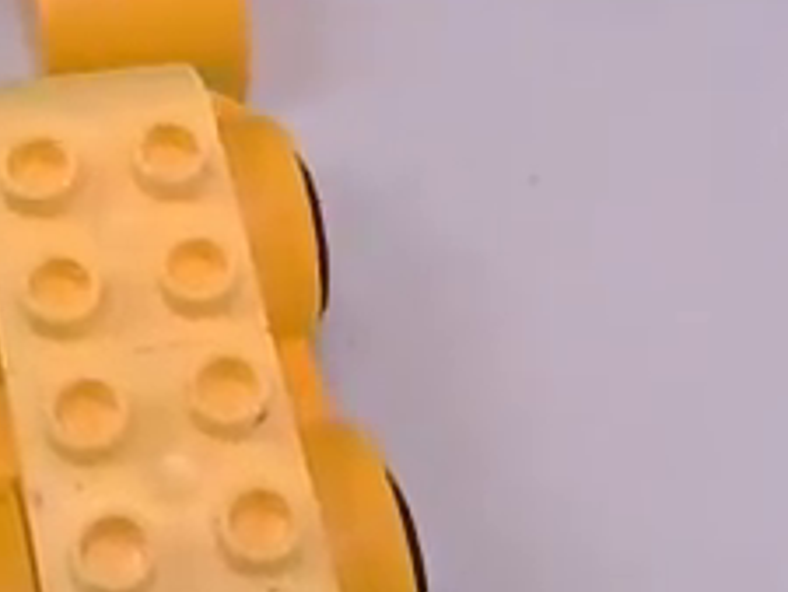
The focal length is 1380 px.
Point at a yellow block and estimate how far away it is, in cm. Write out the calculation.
Position in the image: (183, 569)
Opposite edges: (19, 460), (292, 416)
Size in pixels = sqrt((292 - 19)**2 + (460 - 416)**2) = 277 px
True size ~ 3.1 cm
Depth = focal length * true size / size in pixels = 1380 * 3.1 / 277 = 15.4 cm
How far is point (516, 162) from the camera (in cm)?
23.0
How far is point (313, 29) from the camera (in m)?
0.235
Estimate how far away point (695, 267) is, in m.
0.228
